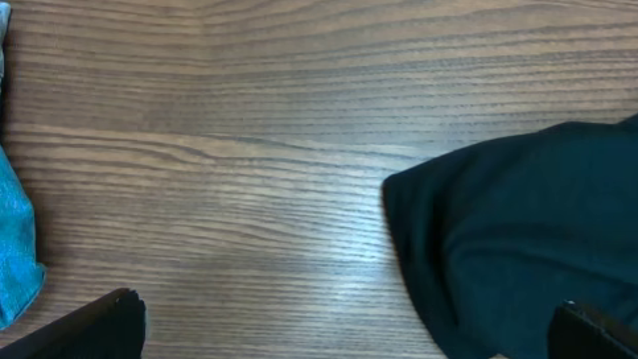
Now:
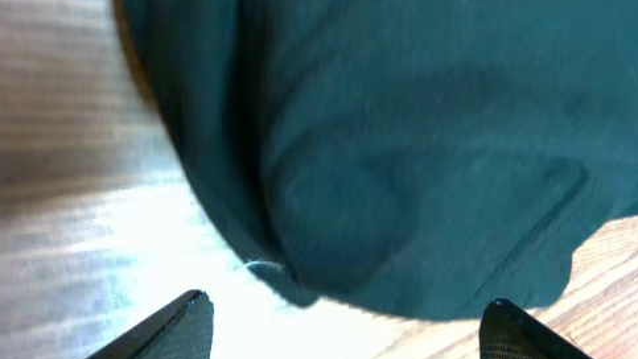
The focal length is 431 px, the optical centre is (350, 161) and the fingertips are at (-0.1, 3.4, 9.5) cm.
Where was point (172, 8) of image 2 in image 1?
[406, 204]
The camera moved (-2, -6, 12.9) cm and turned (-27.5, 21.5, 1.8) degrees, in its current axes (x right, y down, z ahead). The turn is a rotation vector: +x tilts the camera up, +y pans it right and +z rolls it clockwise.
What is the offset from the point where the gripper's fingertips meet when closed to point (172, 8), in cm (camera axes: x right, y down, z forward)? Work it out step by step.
In image 1: (406, 204)
Lens distortion: small
With the camera's turn undone = (406, 204) rotated by (27.5, -21.5, -1.8) degrees = (234, -15)
Shift in x = 234 - 172 = 62 px
Pixels from centre = 234 - 350 = -116 px
Depth = (focal length * move right - pixels from centre * move ahead) / shift = (431 * (-2) - (-116) * 12.9) / 62 = (-862 - (-1496.4)) / 62 = 634.4 / 62 = 10.2 cm
Right of the camera = (x - centre x) * depth / focal length = (172 - 350) * 10.2 / 431 = -4.2 cm
Down from the camera = (y - centre y) * depth / focal length = (8 - 161) * 10.2 / 431 = -3.6 cm
From the fingertips = (right, down, depth) - fingertips = (-4.2, -3.6, 10.2) - (-0.1, 3.4, 9.5) = (-4.1, -7.0, 0.7) cm
Would the fingertips close on that exact spot? no
